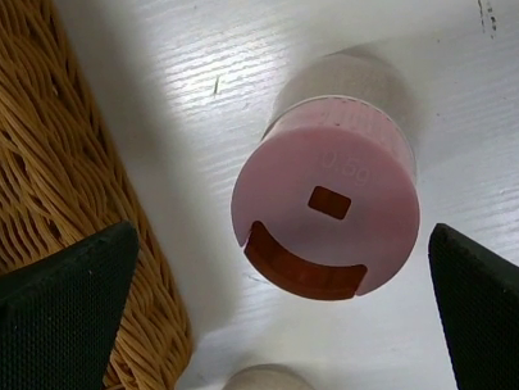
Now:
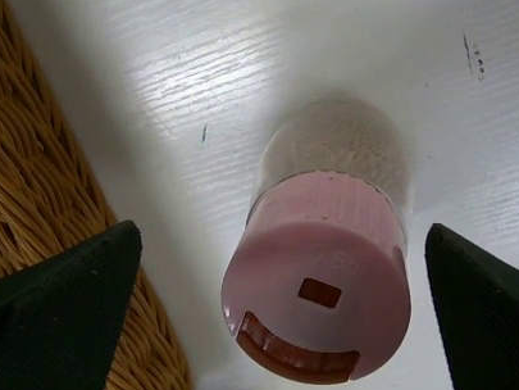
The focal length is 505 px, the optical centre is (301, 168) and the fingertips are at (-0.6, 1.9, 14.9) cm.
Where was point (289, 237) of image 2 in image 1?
[300, 143]
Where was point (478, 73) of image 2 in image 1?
[490, 31]
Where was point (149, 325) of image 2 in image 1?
[153, 276]
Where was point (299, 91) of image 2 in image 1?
[315, 46]
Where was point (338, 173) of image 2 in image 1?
[351, 100]
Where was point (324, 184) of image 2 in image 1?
[337, 103]
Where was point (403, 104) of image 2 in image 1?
[415, 59]
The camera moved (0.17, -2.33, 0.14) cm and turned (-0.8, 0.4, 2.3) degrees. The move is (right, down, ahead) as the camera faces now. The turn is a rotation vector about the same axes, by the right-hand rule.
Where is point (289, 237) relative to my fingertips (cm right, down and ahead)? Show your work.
Match in image 1: (300, 143)
Lens distortion: small
Corrected for the turn = (300, 143) rotated by (0.8, -0.4, -2.3) degrees = (295, 136)
Disparity in y = 136 - 237 = -101 px
Pixels from centre = 136 - 168 = -32 px
Depth = (focal length * move down - pixels from centre * move ahead) / disparity = (505 * (-2.33) - (-32) * 0.14) / (-101) = (-1176.65 - (-4.48)) / (-101) = -1172.17 / (-101) = 11.6 cm
Right of the camera = (x - centre x) * depth / focal length = (289 - 301) * 11.6 / 505 = -0.3 cm
Down from the camera = (y - centre y) * depth / focal length = (237 - 168) * 11.6 / 505 = 1.6 cm
Offset = (right, down, depth) - fingertips = (-0.3, 1.6, 11.6) - (-0.6, 1.9, 14.9) = (0.3, -0.3, -3.3) cm
Is that point where the fingertips would close? no
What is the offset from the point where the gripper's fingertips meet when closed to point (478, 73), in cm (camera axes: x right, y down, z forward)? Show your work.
Match in image 1: (490, 31)
Lens distortion: small
Corrected for the turn = (490, 31) rotated by (0.8, -0.4, -2.3) degrees = (481, 16)
Disparity in y = 16 - 73 = -57 px
Pixels from centre = 16 - 168 = -152 px
Depth = (focal length * move down - pixels from centre * move ahead) / disparity = (505 * (-2.33) - (-152) * 0.14) / (-57) = (-1176.65 - (-21.28)) / (-57) = -1155.37 / (-57) = 20.3 cm
Right of the camera = (x - centre x) * depth / focal length = (478 - 301) * 20.3 / 505 = 7.1 cm
Down from the camera = (y - centre y) * depth / focal length = (73 - 168) * 20.3 / 505 = -3.8 cm
Offset = (right, down, depth) - fingertips = (7.1, -3.8, 20.3) - (-0.6, 1.9, 14.9) = (7.7, -5.7, 5.4) cm
Is that point where the fingertips would close? no
